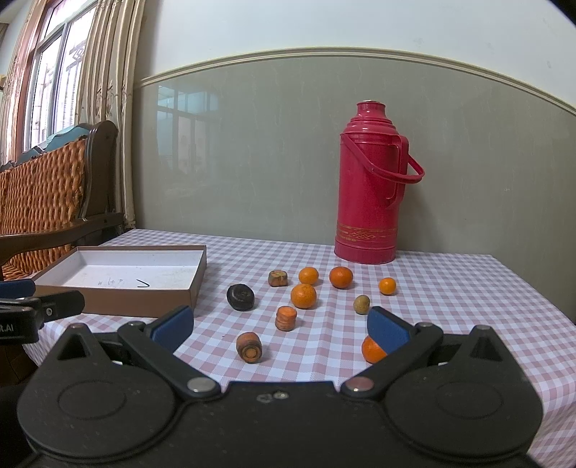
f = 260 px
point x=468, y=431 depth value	33 millimeters
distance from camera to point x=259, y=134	711 millimeters
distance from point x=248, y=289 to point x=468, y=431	376 millimeters
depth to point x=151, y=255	521 millimeters
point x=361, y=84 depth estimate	603 millimeters
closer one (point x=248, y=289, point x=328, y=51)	Point x=248, y=289
